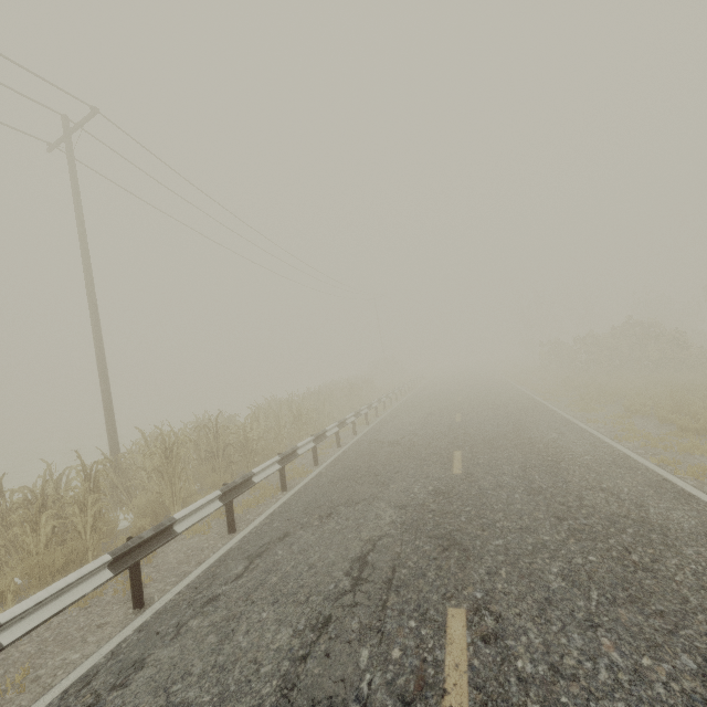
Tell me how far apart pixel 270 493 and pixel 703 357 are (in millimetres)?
23171

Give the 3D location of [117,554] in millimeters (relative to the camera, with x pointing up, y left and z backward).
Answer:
(-2364, 2781, -4168)

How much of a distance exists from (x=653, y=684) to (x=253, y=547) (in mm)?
4821

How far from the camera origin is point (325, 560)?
477cm

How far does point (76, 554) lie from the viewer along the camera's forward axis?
5.77 metres

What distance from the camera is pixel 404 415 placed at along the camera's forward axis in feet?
53.2

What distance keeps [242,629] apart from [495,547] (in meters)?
3.11

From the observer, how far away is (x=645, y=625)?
3061 millimetres

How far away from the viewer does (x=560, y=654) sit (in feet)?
9.41

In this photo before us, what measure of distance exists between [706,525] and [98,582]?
744cm

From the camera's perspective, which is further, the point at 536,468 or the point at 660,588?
the point at 536,468

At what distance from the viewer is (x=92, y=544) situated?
6070 millimetres

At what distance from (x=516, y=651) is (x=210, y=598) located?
11.3 feet

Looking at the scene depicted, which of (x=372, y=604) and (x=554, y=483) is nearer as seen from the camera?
(x=372, y=604)

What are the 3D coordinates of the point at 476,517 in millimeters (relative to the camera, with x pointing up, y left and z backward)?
(-2496, -1874, -5379)

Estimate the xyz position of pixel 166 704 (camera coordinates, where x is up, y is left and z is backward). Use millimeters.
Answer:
(-2905, 1551, -2928)

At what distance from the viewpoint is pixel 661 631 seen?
2988mm

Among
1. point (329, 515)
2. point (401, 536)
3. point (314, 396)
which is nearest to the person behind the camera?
point (401, 536)

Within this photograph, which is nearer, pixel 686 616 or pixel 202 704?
pixel 202 704

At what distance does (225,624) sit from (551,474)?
6024mm

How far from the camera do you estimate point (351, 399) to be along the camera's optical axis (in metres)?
21.1

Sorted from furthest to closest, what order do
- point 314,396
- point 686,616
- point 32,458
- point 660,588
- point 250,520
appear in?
1. point 32,458
2. point 314,396
3. point 250,520
4. point 660,588
5. point 686,616

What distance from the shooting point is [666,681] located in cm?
256
